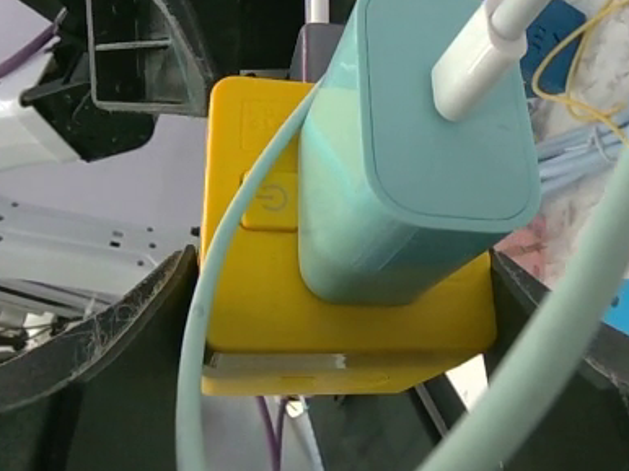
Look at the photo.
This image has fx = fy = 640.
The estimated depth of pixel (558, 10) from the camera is 410 mm.
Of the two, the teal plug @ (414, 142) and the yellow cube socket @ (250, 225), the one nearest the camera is the teal plug.
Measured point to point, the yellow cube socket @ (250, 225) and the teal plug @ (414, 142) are 45 mm apart.
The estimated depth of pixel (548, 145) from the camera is 398 mm.
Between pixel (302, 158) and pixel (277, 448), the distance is 542 mm.
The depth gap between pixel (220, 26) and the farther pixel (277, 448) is 357 mm.
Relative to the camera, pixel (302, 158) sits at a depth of 124 mm.
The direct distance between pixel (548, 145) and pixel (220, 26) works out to 234 mm.
